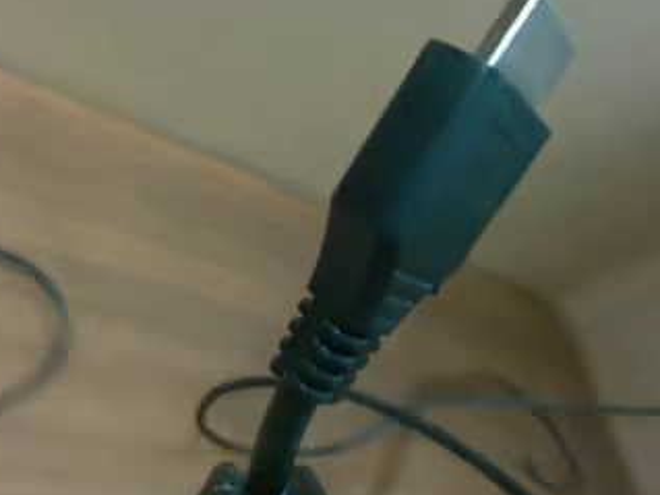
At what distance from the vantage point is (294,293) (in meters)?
0.691

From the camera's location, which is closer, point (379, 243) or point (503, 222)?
point (379, 243)

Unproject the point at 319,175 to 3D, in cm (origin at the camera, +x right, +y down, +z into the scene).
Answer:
(-1.4, -8.3, 78.2)

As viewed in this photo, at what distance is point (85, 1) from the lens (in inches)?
21.64

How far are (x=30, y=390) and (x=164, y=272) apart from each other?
0.171 m

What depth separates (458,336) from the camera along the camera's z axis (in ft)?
2.822

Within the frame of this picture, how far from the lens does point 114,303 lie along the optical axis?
0.531m

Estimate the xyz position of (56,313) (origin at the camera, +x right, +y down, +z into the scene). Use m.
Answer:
(-0.206, 0.050, 0.488)

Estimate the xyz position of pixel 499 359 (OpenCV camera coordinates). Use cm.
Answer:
(21.8, 14.6, 89.6)

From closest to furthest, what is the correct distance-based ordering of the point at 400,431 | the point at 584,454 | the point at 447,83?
the point at 447,83 < the point at 400,431 < the point at 584,454

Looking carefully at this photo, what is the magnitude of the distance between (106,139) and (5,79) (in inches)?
4.03

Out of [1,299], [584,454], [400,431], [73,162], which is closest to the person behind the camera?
[1,299]

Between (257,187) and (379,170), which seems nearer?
(379,170)

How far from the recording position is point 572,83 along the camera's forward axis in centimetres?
73.2

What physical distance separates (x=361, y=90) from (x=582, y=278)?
0.567m

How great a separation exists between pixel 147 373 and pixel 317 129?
0.331m

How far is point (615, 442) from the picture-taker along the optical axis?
99.5 cm

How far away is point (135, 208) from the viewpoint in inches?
23.64

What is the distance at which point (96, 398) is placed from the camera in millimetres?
474

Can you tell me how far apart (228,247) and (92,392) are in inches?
8.86

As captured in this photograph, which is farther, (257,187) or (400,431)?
(257,187)

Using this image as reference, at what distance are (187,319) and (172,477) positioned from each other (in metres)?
0.140

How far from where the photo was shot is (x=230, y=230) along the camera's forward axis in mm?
674
